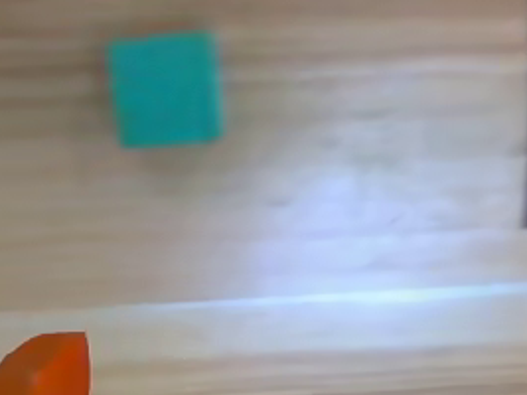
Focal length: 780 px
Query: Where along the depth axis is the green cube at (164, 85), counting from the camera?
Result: The depth is 29cm.
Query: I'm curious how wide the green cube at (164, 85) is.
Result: Approximately 4cm.
